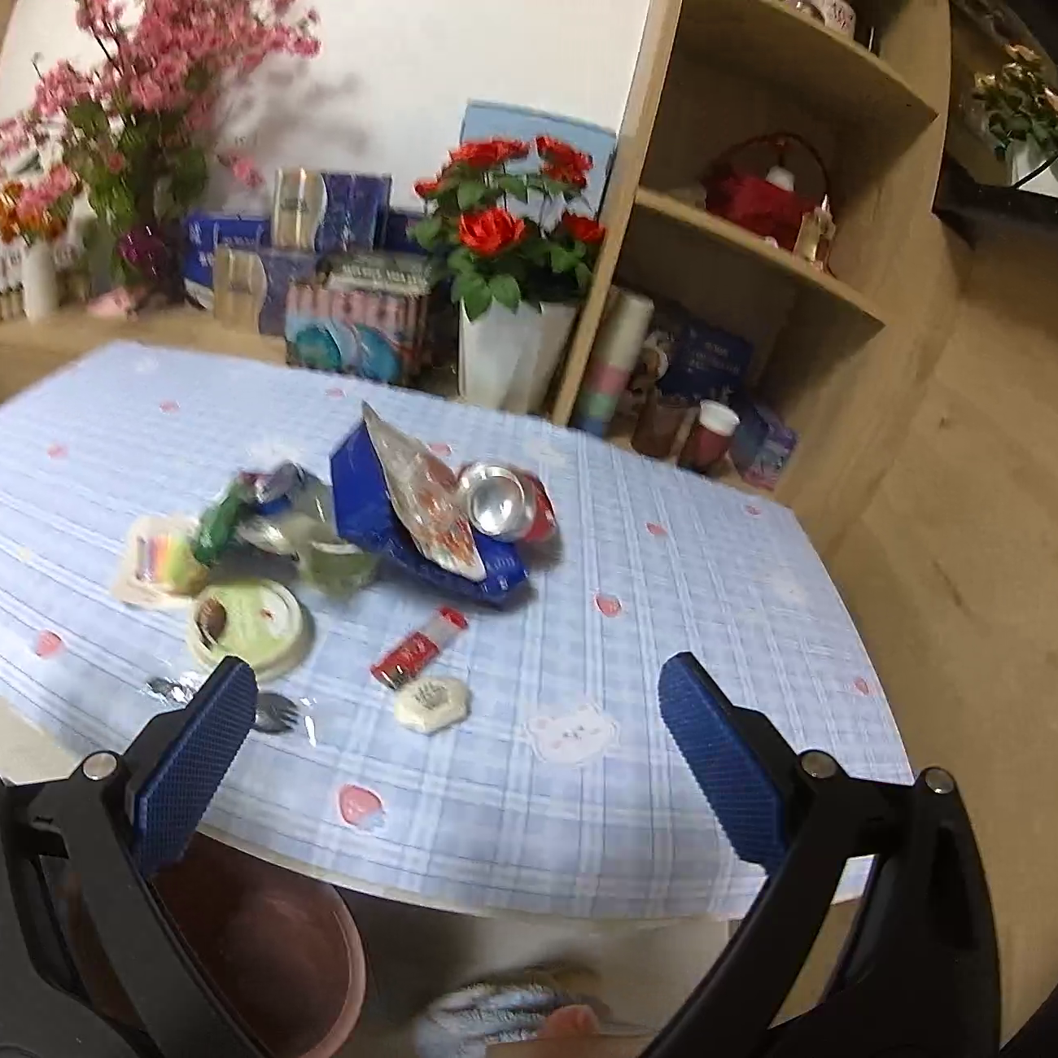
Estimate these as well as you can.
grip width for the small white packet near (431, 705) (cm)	5.0
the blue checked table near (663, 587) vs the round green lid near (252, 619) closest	round green lid
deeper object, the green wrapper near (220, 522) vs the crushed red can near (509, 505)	crushed red can
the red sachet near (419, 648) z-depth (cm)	34.2
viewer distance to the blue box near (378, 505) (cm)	30.7
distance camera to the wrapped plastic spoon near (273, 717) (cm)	28.4
